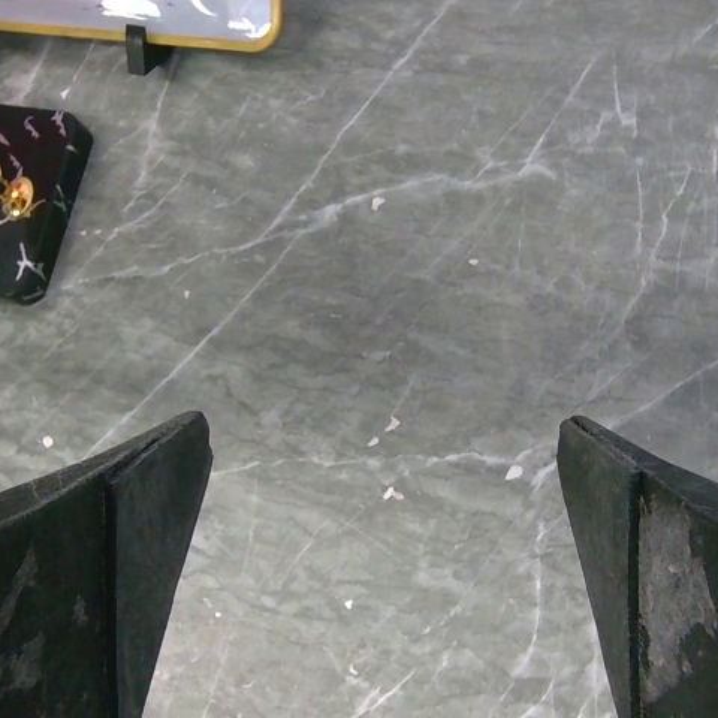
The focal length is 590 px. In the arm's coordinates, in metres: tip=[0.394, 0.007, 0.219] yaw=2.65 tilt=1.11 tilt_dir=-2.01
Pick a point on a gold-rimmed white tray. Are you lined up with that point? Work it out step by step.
Gold-rimmed white tray: pixel (240, 26)
Going straight down, the gripper lands at: (440, 459)
Gap right in the picture ≈ -0.130 m
Gap up in the picture ≈ 0.285 m
Picture right, in the arm's axes = (cos(yaw), sin(yaw)) = (cos(2.65), sin(2.65)) = (-0.882, 0.472)
Picture up, in the arm's axes = (-sin(yaw), cos(yaw)) = (-0.472, -0.882)
Move = gap right × picture right + gap up × picture up = -0.130 × (-0.882, 0.472) + 0.285 × (-0.472, -0.882) = (-0.020, -0.313) m
Goal = tip + move = (0.394, 0.007) + (-0.020, -0.313) = (0.374, -0.306) m
Distance to move = √((-0.020)² + (-0.313)²) = 0.314 m
Lined up (within 0.02 m)? 0.314 ≥ 0.02, so no
